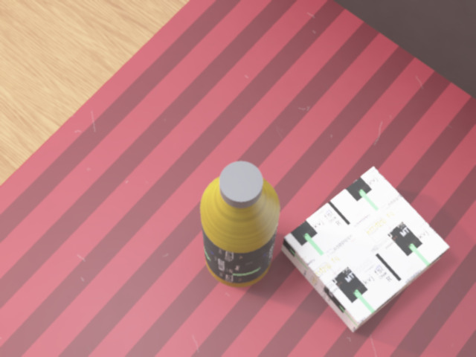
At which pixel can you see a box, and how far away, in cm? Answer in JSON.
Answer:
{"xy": [363, 248], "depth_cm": 68.9}

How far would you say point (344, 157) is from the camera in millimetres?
761

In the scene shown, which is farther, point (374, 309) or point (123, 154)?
point (123, 154)

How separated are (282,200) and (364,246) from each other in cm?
9.4

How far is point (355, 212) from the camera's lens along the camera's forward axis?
2.299 feet

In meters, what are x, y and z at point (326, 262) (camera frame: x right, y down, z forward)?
(0.075, 0.071, 0.684)

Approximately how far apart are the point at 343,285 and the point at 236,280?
90 mm

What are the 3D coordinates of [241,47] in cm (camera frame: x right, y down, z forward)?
(0.3, -13.0, 80.3)

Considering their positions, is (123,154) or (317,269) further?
(123,154)

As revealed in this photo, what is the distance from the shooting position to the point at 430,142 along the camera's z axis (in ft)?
2.517

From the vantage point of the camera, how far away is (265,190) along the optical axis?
1.935 ft

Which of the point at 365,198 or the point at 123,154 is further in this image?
the point at 123,154

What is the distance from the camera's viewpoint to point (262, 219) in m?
0.587

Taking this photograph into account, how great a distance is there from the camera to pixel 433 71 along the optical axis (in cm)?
79.5

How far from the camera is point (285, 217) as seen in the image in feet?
2.422

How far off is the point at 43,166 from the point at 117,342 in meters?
0.180

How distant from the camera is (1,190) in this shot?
745 mm

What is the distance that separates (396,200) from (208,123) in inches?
7.57
